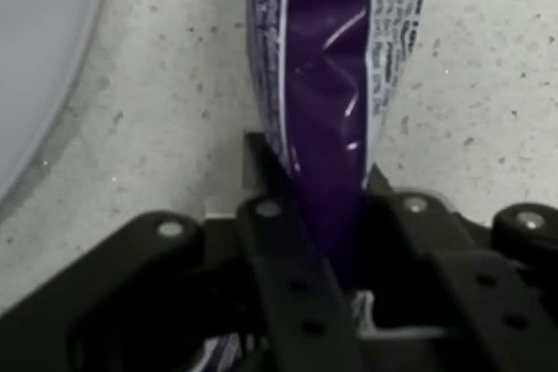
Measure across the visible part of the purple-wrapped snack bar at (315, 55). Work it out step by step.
Actual span ≈ 3.2 cm
Endpoints: (250, 62), (413, 47)
Span in the image = √((413 - 250)² + (62 - 47)²) = 164 px
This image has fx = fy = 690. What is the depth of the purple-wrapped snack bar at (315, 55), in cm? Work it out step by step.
Distance from the camera = focal length · actual span / span in the image = 690 · 3.2 / 164 = 13.5 cm
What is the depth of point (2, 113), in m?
0.174
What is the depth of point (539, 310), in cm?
9.0
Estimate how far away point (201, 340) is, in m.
0.124
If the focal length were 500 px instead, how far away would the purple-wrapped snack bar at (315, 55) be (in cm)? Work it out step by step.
Distance from the camera = focal length · actual span / span in the image = 500 · 3.2 / 164 = 9.8 cm
